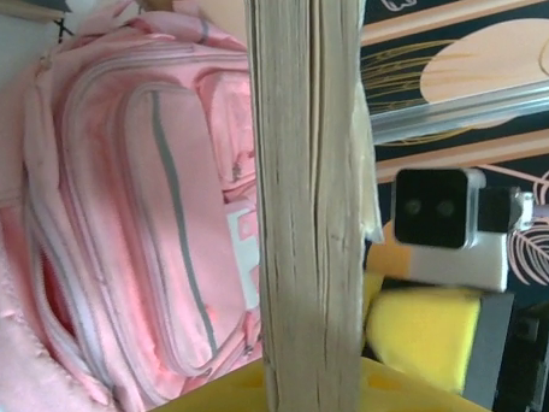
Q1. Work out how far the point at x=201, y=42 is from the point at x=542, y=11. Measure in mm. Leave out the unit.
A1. 468

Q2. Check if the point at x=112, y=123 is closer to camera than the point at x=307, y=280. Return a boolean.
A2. False

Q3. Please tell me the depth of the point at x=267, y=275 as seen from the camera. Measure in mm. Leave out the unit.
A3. 63

